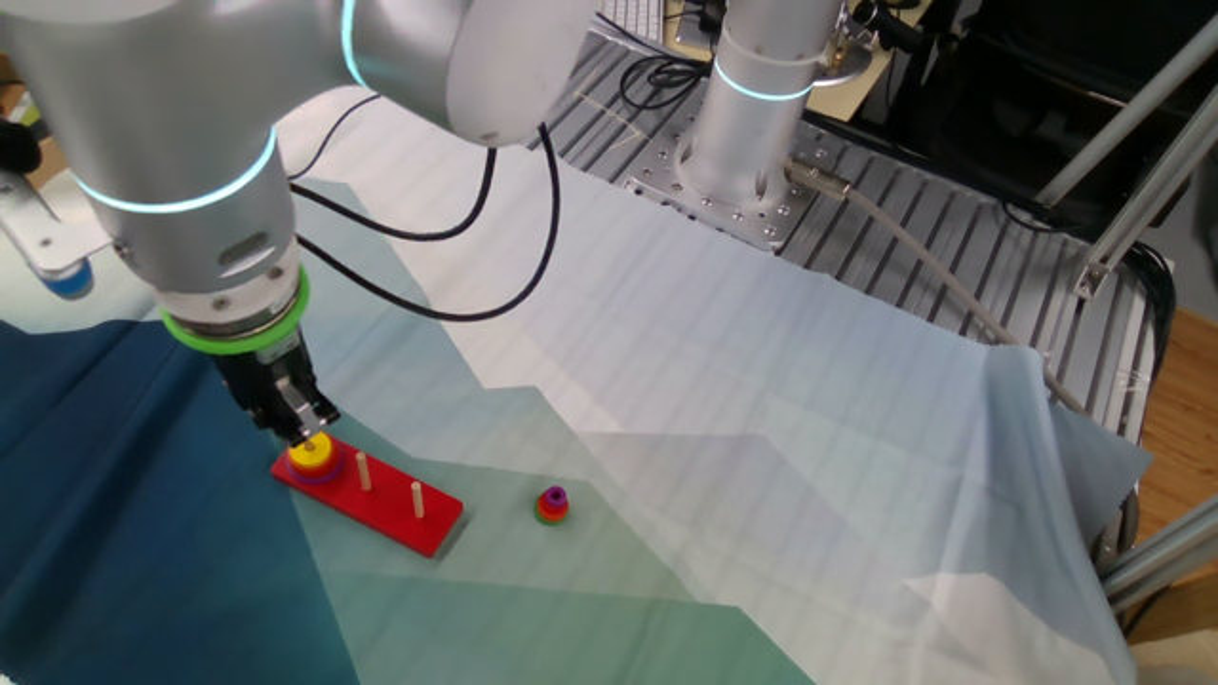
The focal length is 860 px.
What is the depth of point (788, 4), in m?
0.926
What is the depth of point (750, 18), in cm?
95.8
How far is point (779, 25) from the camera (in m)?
0.945
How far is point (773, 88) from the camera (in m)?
1.008
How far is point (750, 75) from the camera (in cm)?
100.2
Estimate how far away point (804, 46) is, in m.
0.966
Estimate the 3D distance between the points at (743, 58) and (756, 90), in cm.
4.1
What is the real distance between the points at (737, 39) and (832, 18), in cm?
10.6
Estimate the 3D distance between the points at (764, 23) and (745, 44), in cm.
3.7
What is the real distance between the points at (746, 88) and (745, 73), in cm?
1.9
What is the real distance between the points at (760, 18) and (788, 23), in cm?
3.2
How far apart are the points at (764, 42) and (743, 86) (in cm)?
6.4
